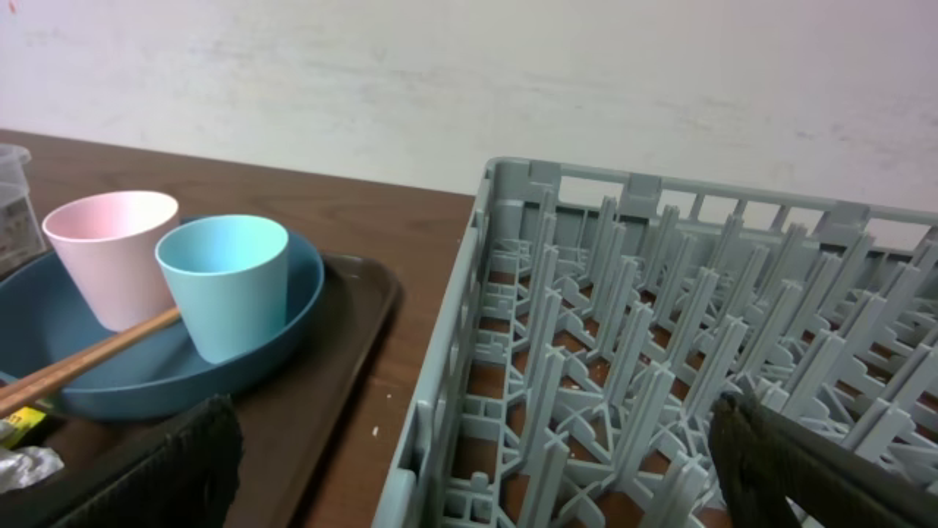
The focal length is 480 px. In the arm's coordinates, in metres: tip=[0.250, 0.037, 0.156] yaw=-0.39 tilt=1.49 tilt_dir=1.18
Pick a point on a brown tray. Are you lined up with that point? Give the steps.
Brown tray: pixel (290, 408)
Spot straight below the gripper: below the image
Error right in the image ≈ -0.102 m
Error up in the image ≈ 0.151 m
Image right, in the arm's axes = (cos(yaw), sin(yaw)) = (cos(-0.39), sin(-0.39)) = (0.925, -0.380)
Image up, in the arm's axes = (-sin(yaw), cos(yaw)) = (0.380, 0.925)
Move = error right × image right + error up × image up = -0.102 × (0.925, -0.380) + 0.151 × (0.380, 0.925) = (-0.037, 0.178) m
Target = tip + move = (0.250, 0.037) + (-0.037, 0.178) = (0.213, 0.215) m
Distance to move = √((-0.037)² + 0.178²) = 0.182 m
Lined up (within 0.02 m)? 0.182 ≥ 0.02, so no
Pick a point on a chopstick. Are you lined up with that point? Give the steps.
Chopstick: pixel (44, 382)
Spot straight below the gripper: below the image
Error right in the image ≈ -0.199 m
Error up in the image ≈ 0.104 m
Image right, in the arm's axes = (cos(yaw), sin(yaw)) = (cos(-0.39), sin(-0.39)) = (0.925, -0.380)
Image up, in the arm's axes = (-sin(yaw), cos(yaw)) = (0.380, 0.925)
Move = error right × image right + error up × image up = -0.199 × (0.925, -0.380) + 0.104 × (0.380, 0.925) = (-0.145, 0.172) m
Target = tip + move = (0.250, 0.037) + (-0.145, 0.172) = (0.105, 0.209) m
Distance to move = √((-0.145)² + 0.172²) = 0.225 m
Lined up (within 0.02 m)? 0.225 ≥ 0.02, so no
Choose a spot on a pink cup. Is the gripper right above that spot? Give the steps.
Pink cup: pixel (93, 247)
Spot straight below the gripper: below the image
Error right in the image ≈ -0.224 m
Error up in the image ≈ 0.187 m
Image right, in the arm's axes = (cos(yaw), sin(yaw)) = (cos(-0.39), sin(-0.39)) = (0.925, -0.380)
Image up, in the arm's axes = (-sin(yaw), cos(yaw)) = (0.380, 0.925)
Move = error right × image right + error up × image up = -0.224 × (0.925, -0.380) + 0.187 × (0.380, 0.925) = (-0.136, 0.258) m
Target = tip + move = (0.250, 0.037) + (-0.136, 0.258) = (0.114, 0.295) m
Distance to move = √((-0.136)² + 0.258²) = 0.292 m
Lined up (within 0.02 m)? 0.292 ≥ 0.02, so no
